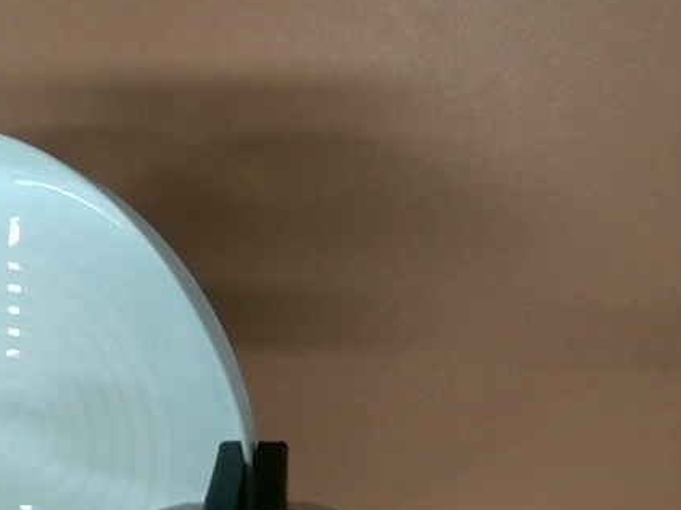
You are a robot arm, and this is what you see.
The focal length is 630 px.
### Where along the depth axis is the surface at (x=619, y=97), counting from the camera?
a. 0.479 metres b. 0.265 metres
b

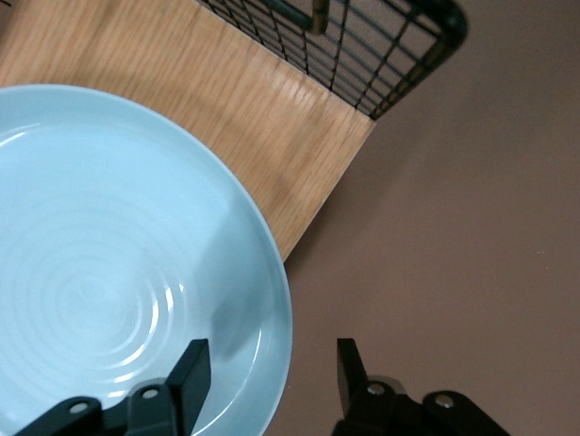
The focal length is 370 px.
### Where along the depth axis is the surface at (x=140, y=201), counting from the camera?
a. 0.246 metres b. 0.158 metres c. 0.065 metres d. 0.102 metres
b

